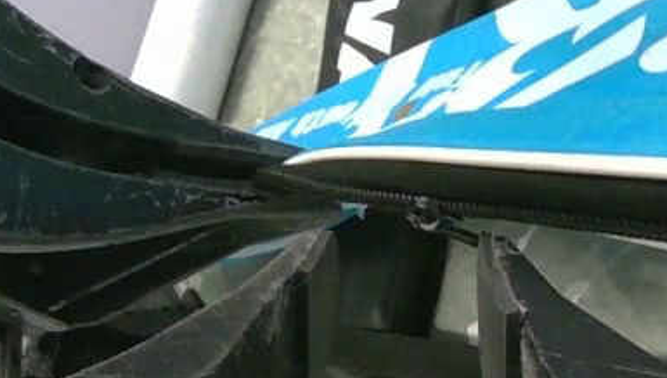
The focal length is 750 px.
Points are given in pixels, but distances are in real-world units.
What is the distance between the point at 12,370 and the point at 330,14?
0.304 metres

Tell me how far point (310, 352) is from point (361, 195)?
52 mm

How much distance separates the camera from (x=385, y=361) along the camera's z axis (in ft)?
1.108

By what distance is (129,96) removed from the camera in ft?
0.587

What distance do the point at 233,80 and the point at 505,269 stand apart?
48.0 centimetres

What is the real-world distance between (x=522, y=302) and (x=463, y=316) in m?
0.236

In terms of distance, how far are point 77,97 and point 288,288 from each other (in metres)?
0.079

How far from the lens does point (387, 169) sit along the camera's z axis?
16.3cm

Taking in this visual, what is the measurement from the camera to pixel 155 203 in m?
0.175

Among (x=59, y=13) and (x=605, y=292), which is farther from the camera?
(x=59, y=13)

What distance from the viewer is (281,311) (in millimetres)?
107

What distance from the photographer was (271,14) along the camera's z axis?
555 millimetres

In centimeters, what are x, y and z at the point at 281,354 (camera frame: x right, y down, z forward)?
(-0.7, 2.3, 10.8)

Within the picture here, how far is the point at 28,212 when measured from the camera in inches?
5.88

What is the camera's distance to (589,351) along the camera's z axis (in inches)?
3.26

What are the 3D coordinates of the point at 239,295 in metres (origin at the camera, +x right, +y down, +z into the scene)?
(-0.013, 0.015, 0.110)

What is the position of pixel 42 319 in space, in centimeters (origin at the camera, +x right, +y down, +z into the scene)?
(-7.0, 3.1, 19.4)

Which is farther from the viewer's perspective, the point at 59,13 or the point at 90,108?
the point at 59,13

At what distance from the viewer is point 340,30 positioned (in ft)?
1.425

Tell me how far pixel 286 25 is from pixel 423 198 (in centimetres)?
39.3

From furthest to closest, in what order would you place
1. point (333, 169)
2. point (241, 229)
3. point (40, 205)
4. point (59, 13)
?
point (59, 13) > point (241, 229) > point (333, 169) > point (40, 205)

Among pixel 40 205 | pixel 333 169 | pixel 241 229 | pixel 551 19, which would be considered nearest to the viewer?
pixel 40 205

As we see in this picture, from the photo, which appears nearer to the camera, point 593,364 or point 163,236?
point 593,364
